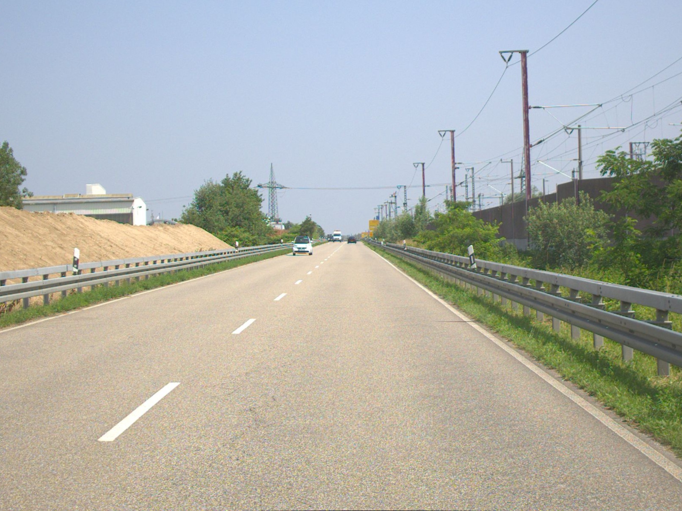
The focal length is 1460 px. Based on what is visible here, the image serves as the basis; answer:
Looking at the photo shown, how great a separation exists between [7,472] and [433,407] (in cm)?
466

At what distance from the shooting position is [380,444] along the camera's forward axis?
10.7m

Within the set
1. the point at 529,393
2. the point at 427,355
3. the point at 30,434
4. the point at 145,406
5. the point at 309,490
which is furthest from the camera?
the point at 427,355

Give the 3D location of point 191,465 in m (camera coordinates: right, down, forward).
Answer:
(-0.98, 1.38, 9.63)

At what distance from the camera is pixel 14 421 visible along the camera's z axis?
472 inches

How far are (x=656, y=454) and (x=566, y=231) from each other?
29.9 m

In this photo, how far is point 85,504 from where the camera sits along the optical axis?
27.3ft

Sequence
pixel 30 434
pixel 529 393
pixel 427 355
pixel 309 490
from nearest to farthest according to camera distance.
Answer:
pixel 309 490 < pixel 30 434 < pixel 529 393 < pixel 427 355

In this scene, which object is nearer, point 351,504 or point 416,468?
point 351,504

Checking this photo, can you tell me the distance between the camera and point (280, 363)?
1734cm

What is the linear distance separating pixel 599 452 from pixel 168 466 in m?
3.05

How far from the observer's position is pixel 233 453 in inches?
403

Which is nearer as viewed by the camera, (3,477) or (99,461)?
(3,477)

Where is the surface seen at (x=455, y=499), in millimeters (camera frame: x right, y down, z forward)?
(666, 1417, 8517)

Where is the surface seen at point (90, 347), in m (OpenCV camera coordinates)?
(-3.39, 1.23, 19.81)

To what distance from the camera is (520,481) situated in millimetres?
9075

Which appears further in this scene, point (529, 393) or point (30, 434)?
point (529, 393)

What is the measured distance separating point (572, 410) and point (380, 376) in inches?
134

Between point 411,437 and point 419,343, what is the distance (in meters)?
9.50

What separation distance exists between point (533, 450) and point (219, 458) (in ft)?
7.32

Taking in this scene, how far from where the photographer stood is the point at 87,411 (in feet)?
41.4

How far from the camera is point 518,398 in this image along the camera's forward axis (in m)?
13.8

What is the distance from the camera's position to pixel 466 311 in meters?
28.7
